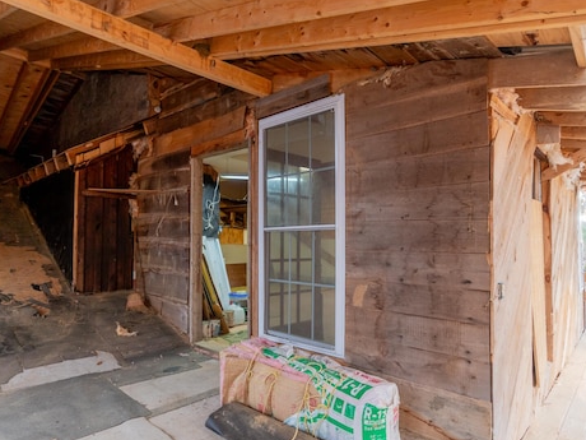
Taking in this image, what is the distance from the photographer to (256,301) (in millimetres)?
3869

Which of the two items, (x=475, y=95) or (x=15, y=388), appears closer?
(x=475, y=95)

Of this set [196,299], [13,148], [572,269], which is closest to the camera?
[196,299]

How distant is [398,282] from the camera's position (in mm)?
2750

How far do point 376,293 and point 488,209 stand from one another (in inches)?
36.7

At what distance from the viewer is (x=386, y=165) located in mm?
2849

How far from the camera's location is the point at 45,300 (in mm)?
4721

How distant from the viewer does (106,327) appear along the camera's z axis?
4.51 metres

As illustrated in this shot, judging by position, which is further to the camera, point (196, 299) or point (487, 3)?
point (196, 299)

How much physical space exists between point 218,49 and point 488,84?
1.92 meters

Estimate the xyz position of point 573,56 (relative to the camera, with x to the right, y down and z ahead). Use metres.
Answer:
(1.50, -0.87, 2.22)

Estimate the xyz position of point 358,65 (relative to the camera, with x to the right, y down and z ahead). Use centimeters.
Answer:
(49, -116, 303)

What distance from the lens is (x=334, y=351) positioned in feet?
10.1

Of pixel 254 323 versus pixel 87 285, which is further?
pixel 87 285

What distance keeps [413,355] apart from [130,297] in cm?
386

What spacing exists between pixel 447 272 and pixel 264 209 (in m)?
1.81

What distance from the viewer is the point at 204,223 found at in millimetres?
5421

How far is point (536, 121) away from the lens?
10.9 feet

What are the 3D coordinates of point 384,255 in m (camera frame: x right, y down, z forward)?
(0.64, 0.26, 2.83)

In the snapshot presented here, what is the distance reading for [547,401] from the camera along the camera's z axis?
155 inches

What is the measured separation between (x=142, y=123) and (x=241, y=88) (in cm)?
236

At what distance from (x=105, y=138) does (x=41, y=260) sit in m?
2.08

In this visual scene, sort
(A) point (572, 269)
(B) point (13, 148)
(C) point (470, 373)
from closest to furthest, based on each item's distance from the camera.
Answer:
(C) point (470, 373) < (A) point (572, 269) < (B) point (13, 148)
